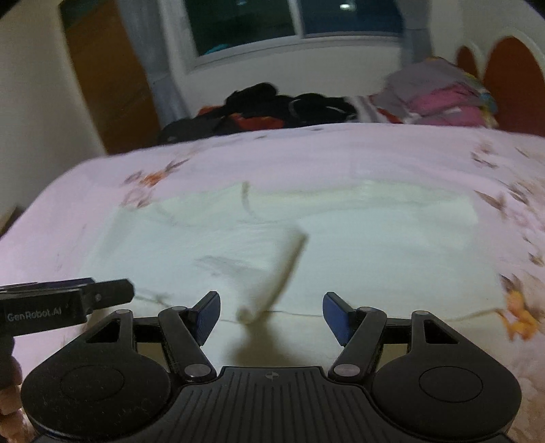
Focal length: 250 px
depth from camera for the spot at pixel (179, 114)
roughly 1.75 meters
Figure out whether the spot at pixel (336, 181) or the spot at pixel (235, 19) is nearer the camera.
the spot at pixel (336, 181)
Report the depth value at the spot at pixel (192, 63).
roughly 1.58 meters
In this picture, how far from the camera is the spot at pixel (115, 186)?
roughly 0.42 meters
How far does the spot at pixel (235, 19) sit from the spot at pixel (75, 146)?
roughly 1.91 meters
